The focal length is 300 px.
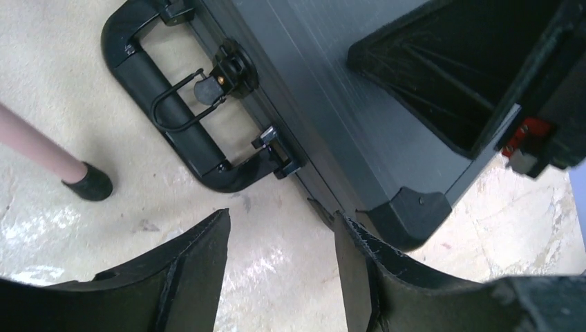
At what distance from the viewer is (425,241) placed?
0.608 ft

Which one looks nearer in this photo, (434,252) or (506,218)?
(434,252)

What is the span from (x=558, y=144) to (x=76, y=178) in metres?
0.219

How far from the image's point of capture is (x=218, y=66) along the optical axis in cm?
18.4

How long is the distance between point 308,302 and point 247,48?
0.696 feet

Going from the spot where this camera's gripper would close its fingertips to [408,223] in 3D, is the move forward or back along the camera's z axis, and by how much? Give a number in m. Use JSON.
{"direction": "forward", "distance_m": 0.031}

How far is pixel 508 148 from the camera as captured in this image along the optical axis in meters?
0.106

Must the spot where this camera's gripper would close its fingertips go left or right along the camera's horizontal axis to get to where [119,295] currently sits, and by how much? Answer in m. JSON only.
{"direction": "left", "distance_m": 0.024}

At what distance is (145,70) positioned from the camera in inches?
7.41

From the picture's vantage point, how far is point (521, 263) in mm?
399

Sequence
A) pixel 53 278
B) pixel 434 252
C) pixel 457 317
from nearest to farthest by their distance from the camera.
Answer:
pixel 457 317
pixel 53 278
pixel 434 252

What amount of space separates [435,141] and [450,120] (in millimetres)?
69

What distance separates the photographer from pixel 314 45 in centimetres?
15.2

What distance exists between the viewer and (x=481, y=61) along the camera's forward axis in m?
0.105

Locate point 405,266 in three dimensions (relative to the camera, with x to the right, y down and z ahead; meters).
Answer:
(0.029, 0.027, 0.081)

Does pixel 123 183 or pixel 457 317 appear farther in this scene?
pixel 123 183

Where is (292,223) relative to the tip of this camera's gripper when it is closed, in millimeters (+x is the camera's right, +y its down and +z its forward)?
(4, 23, 107)

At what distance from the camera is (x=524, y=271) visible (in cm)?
40.2

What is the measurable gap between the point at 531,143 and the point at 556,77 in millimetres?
22

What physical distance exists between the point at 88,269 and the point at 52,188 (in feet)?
0.186

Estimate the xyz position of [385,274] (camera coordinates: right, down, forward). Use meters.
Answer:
(0.022, 0.026, 0.073)

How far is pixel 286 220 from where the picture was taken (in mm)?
252

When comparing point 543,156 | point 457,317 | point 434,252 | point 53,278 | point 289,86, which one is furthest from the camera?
point 434,252

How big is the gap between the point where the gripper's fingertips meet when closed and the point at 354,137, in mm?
58

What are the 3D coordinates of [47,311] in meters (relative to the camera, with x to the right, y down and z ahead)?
(-0.035, 0.020, 0.041)

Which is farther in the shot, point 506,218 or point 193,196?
point 506,218

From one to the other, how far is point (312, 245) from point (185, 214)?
0.363 ft
